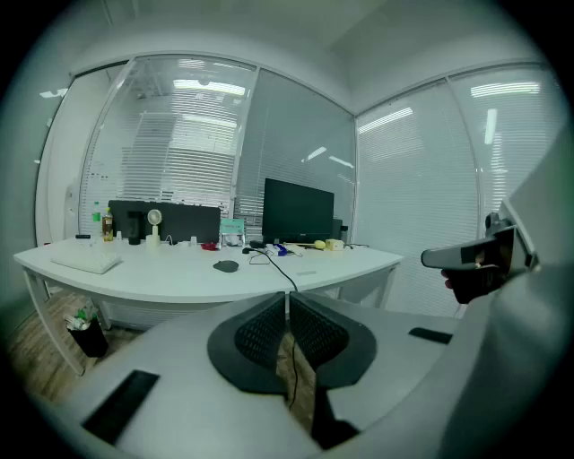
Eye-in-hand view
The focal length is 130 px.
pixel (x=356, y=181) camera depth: 139.7 cm.
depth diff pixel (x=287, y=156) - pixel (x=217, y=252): 34.0 cm.
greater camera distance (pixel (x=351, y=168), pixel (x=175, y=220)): Pixel (x=351, y=168).
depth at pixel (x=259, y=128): 90.8 cm.
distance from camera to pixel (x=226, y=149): 82.9 cm.
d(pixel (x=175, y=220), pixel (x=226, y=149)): 58.2 cm.
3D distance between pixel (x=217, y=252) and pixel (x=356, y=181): 152.6 cm.
